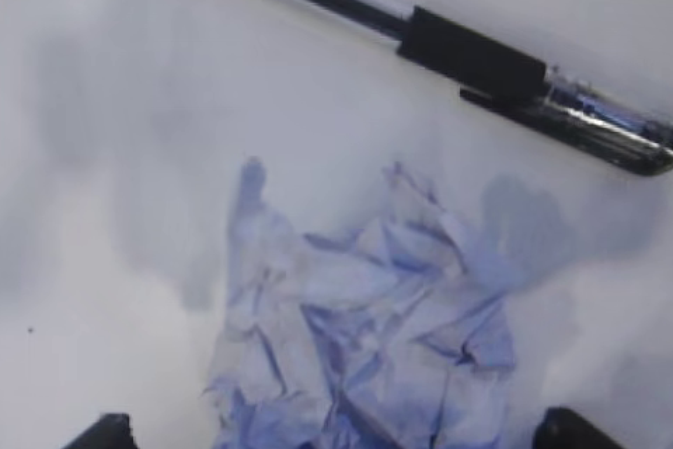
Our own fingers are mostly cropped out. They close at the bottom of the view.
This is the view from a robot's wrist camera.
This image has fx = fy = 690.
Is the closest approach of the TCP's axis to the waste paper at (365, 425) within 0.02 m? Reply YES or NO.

YES

